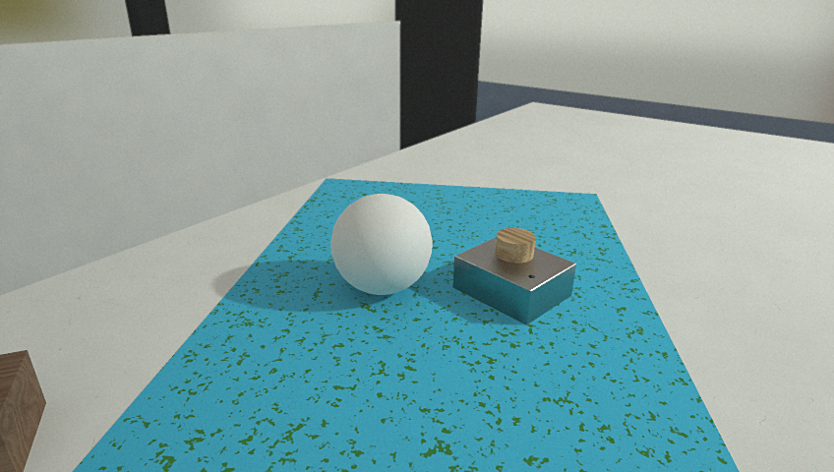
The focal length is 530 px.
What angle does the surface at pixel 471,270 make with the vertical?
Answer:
About 1°
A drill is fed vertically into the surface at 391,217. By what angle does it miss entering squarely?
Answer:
About 36°
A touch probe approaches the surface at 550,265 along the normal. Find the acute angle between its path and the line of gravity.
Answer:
About 0°
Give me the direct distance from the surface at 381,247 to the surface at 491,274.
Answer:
About 74 millimeters
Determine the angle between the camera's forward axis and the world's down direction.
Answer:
About 65°
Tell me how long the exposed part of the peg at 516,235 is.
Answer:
About 14 millimeters
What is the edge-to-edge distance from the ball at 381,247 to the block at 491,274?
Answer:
About 16 millimeters
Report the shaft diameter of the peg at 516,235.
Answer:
About 26 millimeters
